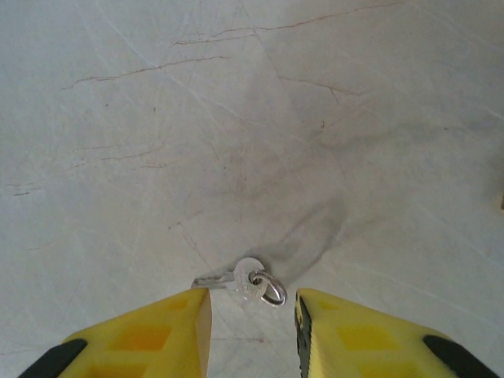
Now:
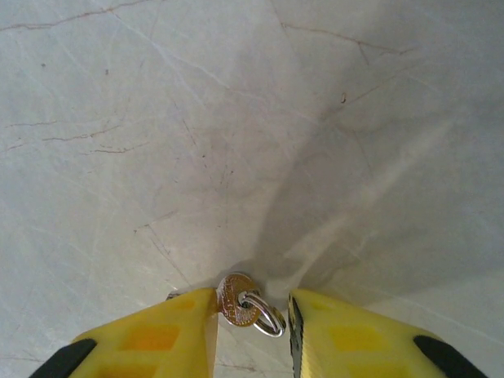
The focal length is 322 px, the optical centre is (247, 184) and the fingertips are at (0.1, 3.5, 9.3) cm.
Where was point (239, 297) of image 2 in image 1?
[251, 276]
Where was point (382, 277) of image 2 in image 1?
[358, 255]
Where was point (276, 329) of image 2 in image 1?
[280, 298]
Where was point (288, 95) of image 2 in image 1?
[284, 124]
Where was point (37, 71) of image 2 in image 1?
[101, 109]
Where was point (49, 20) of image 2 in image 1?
[114, 74]
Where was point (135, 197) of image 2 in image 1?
[171, 201]
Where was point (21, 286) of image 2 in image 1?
[70, 280]
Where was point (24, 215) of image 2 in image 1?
[80, 220]
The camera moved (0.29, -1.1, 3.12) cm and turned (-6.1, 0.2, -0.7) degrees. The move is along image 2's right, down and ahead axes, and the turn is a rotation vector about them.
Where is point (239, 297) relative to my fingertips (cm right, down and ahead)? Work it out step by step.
Match in image 1: (251, 276)
Lens distortion: small
Without the rotation = (251, 276) rotated by (6.1, -0.2, 0.7) degrees = (249, 240)
Shift in y = 240 - 297 = -57 px
Pixels from centre = 240 - 184 = 56 px
Depth = (focal length * move down - pixels from centre * move ahead) / shift = (322 * (-1.1) - 56 * 3.12) / (-57) = (-354.2 - 174.72) / (-57) = -528.92 / (-57) = 9.3 cm
Right of the camera = (x - centre x) * depth / focal length = (239 - 247) * 9.3 / 322 = -0.2 cm
Down from the camera = (y - centre y) * depth / focal length = (297 - 184) * 9.3 / 322 = 3.3 cm
From the fingertips = (right, down, depth) - fingertips = (-0.2, 3.3, 9.3) - (0.1, 3.5, 9.3) = (-0.3, -0.2, 0.0) cm
Between the fingers? yes
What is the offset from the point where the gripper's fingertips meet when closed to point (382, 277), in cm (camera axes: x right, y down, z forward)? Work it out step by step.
Match in image 1: (358, 255)
Lens distortion: small
Without the rotation = (358, 255) rotated by (6.1, -0.2, 0.7) degrees = (354, 221)
Shift in y = 221 - 277 = -56 px
Pixels from centre = 221 - 184 = 37 px
Depth = (focal length * move down - pixels from centre * move ahead) / shift = (322 * (-1.1) - 37 * 3.12) / (-56) = (-354.2 - 115.44) / (-56) = -469.64 / (-56) = 8.4 cm
Right of the camera = (x - centre x) * depth / focal length = (382 - 247) * 8.4 / 322 = 3.5 cm
Down from the camera = (y - centre y) * depth / focal length = (277 - 184) * 8.4 / 322 = 2.4 cm
From the fingertips = (right, down, depth) - fingertips = (3.5, 2.4, 8.4) - (0.1, 3.5, 9.3) = (3.4, -1.1, -0.9) cm
Between the fingers? maybe
